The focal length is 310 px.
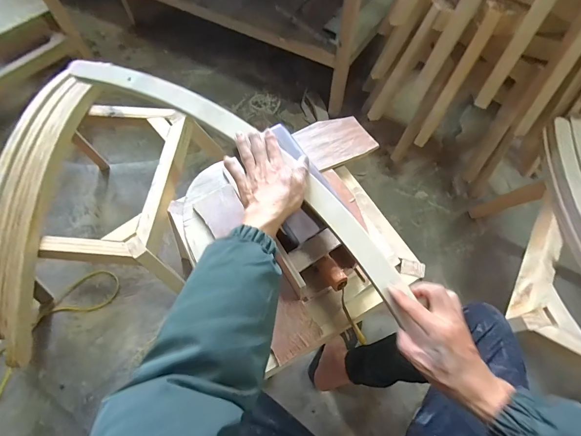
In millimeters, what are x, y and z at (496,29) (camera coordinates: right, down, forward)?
(512, -467, 771)

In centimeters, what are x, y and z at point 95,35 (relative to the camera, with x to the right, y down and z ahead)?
(-113.8, -106.7, 181.8)

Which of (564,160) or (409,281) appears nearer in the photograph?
(409,281)

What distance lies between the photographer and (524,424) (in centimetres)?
31.8

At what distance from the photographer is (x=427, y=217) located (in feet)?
3.87

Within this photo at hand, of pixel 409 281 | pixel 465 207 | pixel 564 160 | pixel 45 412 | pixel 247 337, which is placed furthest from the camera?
pixel 465 207

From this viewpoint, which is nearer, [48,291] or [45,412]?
[45,412]

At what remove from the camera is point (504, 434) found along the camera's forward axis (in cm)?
32.6

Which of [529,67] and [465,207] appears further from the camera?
[465,207]

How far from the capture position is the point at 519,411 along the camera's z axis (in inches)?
12.91

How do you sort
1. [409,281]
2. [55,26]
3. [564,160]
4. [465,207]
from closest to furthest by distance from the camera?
[409,281]
[564,160]
[465,207]
[55,26]

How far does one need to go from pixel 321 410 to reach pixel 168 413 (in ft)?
2.65

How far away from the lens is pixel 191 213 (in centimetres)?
74.2

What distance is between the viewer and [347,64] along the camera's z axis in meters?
1.15

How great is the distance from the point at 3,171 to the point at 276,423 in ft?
2.82

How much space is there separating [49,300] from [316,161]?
40.52 inches

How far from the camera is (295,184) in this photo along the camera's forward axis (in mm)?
455

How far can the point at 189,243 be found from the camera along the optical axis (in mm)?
712

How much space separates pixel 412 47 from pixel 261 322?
0.98 meters

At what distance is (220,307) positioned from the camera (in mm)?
297

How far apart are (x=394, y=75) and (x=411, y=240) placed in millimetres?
578

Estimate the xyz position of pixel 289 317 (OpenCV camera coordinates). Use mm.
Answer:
(-1, 198, 618)

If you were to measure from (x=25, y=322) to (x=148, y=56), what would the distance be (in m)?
1.46
